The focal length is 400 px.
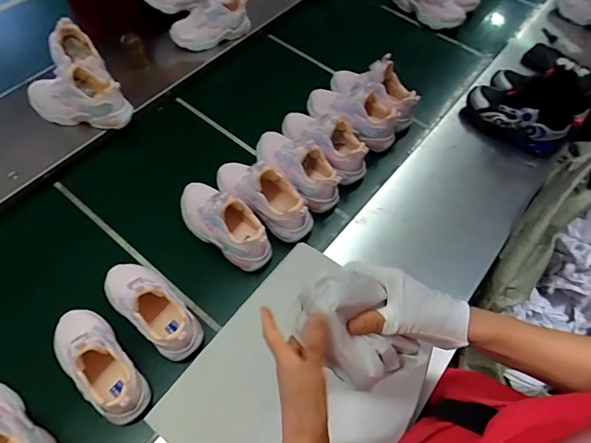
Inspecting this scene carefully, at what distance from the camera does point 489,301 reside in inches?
27.09

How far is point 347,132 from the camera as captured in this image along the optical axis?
78.9 cm

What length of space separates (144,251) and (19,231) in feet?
0.838

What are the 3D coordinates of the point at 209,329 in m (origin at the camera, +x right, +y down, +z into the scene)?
(-0.140, 0.178, 0.640)

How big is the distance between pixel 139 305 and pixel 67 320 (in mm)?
143

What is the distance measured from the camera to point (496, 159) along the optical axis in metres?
0.858

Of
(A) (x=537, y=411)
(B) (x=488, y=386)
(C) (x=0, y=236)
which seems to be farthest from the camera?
(C) (x=0, y=236)

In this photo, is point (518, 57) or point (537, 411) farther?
point (518, 57)

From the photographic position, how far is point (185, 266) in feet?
2.343

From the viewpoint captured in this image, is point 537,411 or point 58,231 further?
point 58,231

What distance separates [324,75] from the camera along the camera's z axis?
955 mm

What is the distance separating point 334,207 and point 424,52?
609 mm

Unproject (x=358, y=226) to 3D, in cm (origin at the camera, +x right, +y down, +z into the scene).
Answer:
(11.4, 1.0, 72.7)

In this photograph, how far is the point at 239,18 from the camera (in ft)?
3.192

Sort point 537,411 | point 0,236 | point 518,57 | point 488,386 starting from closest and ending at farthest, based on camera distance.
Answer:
1. point 537,411
2. point 488,386
3. point 0,236
4. point 518,57

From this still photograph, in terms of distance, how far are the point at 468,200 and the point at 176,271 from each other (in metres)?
0.561

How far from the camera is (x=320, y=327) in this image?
0.332 meters

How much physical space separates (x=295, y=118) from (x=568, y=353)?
0.618 metres

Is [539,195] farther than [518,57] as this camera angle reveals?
No

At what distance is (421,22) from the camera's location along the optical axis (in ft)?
3.482

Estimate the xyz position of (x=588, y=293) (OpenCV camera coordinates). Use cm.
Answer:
(56.7, 14.0, 78.8)

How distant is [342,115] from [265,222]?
11.06 inches

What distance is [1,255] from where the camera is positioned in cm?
71.2
